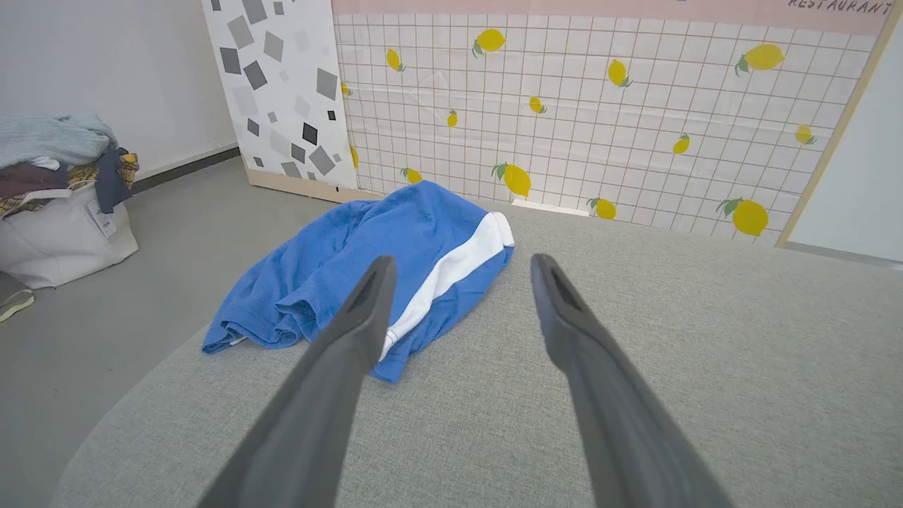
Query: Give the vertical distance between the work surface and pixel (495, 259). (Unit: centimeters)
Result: 3.3
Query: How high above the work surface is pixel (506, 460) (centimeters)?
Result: 0.0
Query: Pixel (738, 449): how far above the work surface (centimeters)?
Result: 0.0
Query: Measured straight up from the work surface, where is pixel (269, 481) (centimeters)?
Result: 16.7
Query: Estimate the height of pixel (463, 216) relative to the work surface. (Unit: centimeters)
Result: 5.2
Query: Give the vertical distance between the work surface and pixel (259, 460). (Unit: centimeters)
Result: 16.8
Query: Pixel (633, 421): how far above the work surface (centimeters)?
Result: 16.6
